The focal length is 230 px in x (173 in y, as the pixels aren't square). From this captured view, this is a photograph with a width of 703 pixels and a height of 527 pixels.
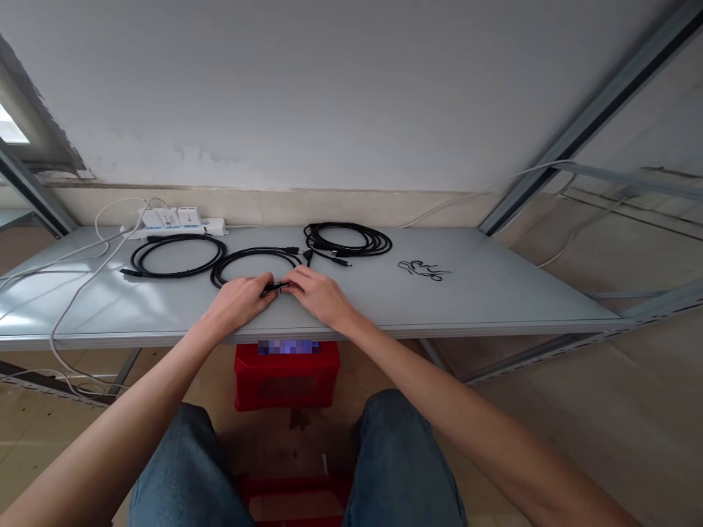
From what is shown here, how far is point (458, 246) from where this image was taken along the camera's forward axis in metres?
0.67

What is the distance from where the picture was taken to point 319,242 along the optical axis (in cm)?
52.6

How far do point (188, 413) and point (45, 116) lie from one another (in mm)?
796

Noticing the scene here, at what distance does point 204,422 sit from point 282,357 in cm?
22.9

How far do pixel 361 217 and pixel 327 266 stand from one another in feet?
0.78

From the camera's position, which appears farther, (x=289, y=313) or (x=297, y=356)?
(x=297, y=356)

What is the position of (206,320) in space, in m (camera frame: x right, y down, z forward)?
(-0.189, 0.101, 0.271)

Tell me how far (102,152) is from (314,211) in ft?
1.60

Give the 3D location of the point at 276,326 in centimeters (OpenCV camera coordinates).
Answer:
(-10.8, 12.1, 32.1)

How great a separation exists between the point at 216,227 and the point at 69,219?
0.36 m

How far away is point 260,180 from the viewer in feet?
1.75

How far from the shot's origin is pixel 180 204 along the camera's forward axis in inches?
19.01

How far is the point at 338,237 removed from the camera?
1.932 feet

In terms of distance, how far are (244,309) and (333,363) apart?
0.45m

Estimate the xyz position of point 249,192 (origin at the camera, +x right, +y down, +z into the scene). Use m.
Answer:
(-0.244, -0.232, 0.520)

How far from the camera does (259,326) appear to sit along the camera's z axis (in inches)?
12.50

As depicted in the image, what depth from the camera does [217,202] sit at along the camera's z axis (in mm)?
512

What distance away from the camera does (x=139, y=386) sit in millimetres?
191

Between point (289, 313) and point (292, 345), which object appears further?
point (292, 345)

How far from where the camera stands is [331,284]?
1.123 ft
